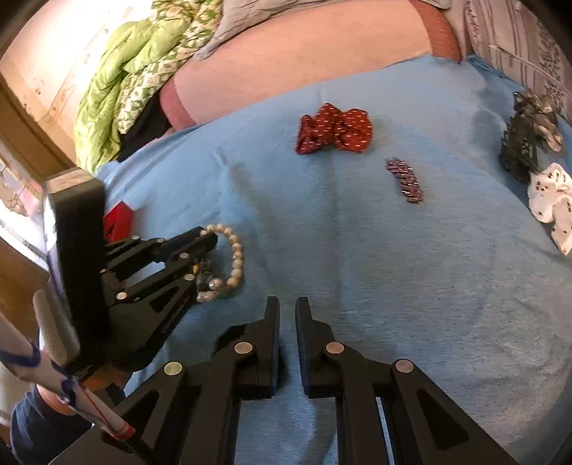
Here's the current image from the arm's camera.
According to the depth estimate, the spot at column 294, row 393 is 120 millimeters from the camera.
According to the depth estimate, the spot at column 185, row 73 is 432 millimeters from the camera.
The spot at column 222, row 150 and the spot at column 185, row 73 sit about 324 millimeters from each other.
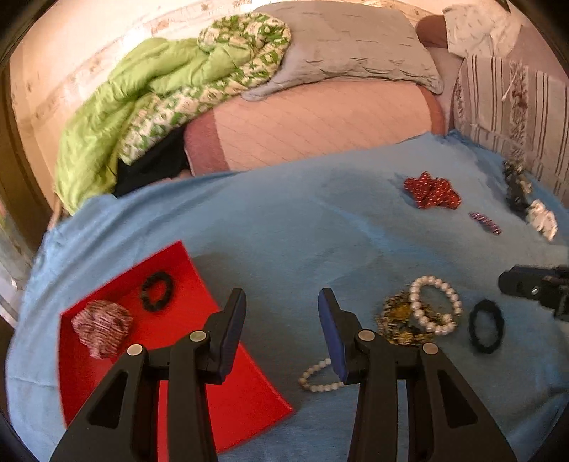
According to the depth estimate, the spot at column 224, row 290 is 237 millimeters from the camera.
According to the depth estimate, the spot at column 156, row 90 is 412 millimeters from the camera.
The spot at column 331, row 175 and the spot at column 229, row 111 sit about 291 millimeters from each other.
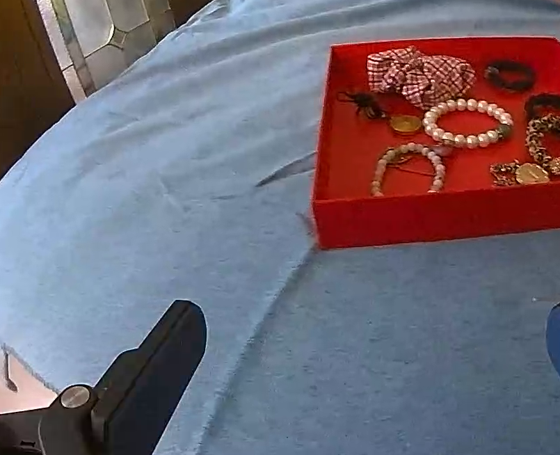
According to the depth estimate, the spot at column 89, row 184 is 358 millimeters from the camera.
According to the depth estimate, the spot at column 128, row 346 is 235 millimeters from the camera.
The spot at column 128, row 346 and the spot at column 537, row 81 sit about 404 millimeters from each other.
